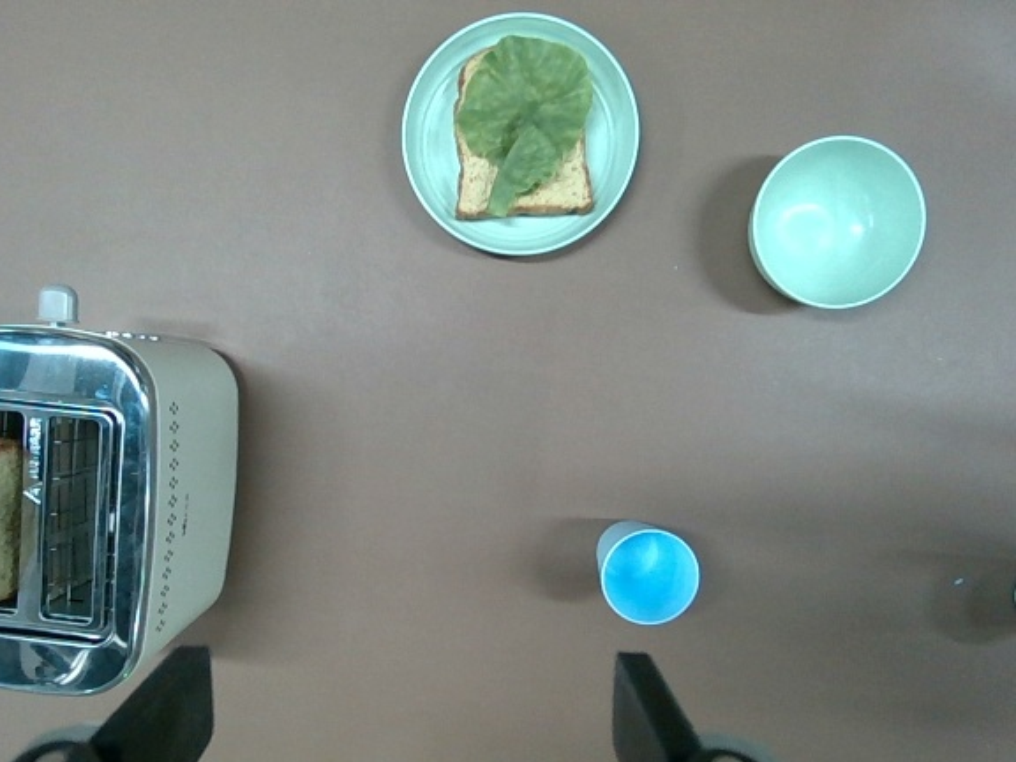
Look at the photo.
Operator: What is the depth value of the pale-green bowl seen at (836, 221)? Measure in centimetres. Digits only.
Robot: 58.0
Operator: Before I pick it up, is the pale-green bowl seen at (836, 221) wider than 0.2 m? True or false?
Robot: False.
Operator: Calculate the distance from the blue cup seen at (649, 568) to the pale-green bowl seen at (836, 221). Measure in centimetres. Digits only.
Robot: 33.9
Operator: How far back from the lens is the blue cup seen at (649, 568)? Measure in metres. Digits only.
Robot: 0.598
